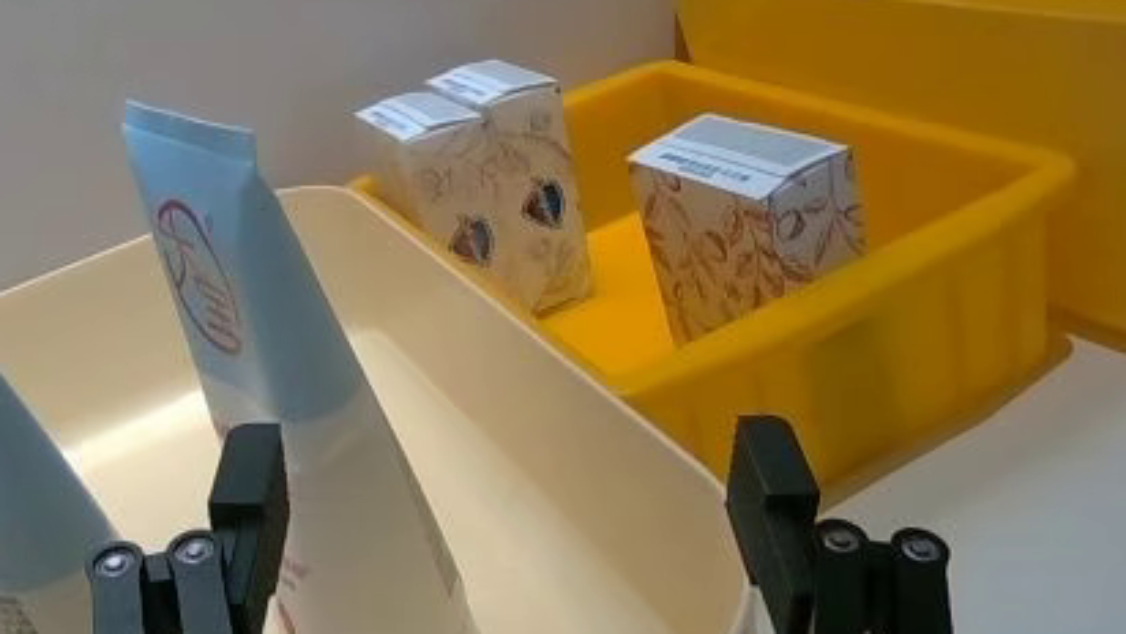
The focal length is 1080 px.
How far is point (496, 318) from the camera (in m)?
0.32
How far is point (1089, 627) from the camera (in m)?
0.27
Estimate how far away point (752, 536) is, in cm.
16.6
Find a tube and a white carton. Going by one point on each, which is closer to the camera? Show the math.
Tube: pixel (17, 526), depth ~ 19.8 cm
White carton: pixel (752, 211), depth ~ 30.0 cm
Comparison: 19.8 < 30.0
Closer: tube
